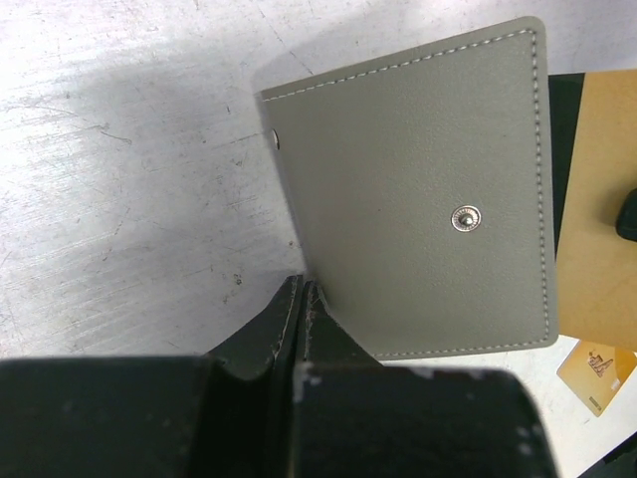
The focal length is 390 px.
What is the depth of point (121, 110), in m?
0.114
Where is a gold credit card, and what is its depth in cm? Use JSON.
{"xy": [595, 368], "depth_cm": 27.1}
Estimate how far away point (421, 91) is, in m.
0.107
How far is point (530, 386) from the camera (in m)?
0.244
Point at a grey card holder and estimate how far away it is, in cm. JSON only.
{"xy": [414, 151], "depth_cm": 11.3}
